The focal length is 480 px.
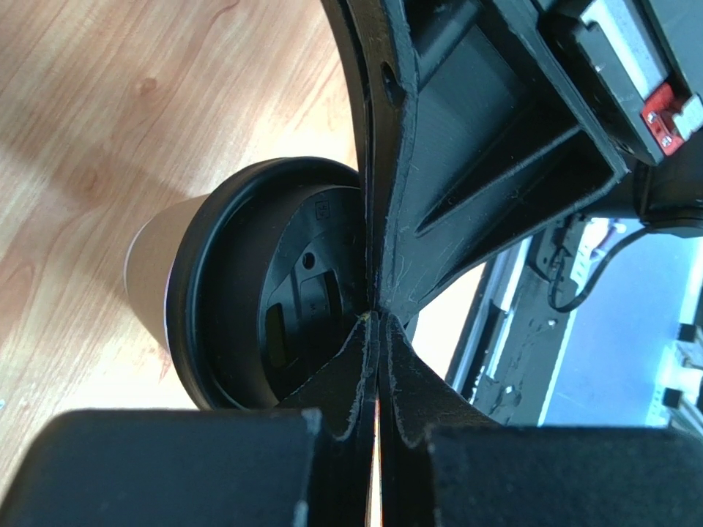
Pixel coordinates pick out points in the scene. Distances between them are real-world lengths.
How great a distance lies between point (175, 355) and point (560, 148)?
4.55 inches

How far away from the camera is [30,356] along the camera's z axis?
0.601ft

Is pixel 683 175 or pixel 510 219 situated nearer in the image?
pixel 510 219

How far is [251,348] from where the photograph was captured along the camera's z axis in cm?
12.2

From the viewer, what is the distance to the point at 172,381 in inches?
8.61

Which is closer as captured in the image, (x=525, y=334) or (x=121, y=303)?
(x=121, y=303)

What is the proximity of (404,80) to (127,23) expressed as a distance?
15.4cm

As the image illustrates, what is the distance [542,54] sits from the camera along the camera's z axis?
9.1 centimetres

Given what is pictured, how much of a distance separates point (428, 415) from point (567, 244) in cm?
40.4

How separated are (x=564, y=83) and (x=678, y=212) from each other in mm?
325

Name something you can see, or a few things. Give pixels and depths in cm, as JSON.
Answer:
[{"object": "black lid", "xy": [262, 318], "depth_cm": 12.2}]

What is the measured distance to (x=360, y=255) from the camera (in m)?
0.15

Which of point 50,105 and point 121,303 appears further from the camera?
point 121,303

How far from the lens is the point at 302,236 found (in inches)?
5.09

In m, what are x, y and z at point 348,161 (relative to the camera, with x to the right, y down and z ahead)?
(-0.001, -0.058, 0.272)

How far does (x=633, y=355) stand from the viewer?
60.6 centimetres

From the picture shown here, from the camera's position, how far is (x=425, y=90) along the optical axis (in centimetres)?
10.2

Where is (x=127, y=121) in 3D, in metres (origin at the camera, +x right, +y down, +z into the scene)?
(-0.090, -0.057, 0.197)
